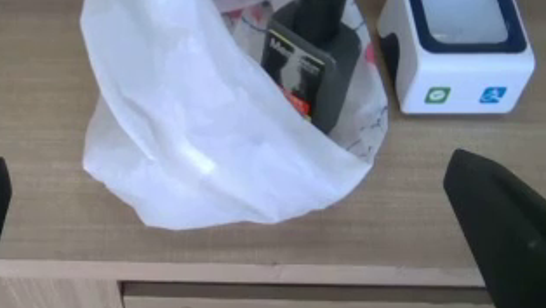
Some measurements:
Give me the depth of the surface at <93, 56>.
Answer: 39.9 centimetres
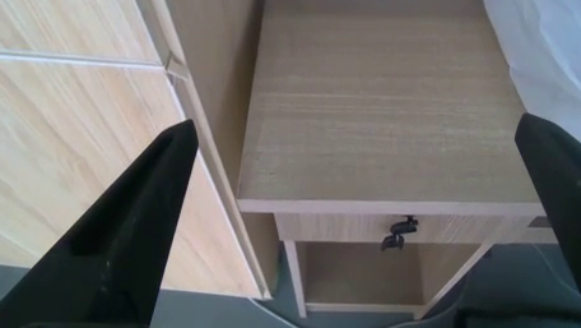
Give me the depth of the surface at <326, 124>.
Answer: 44.3 centimetres
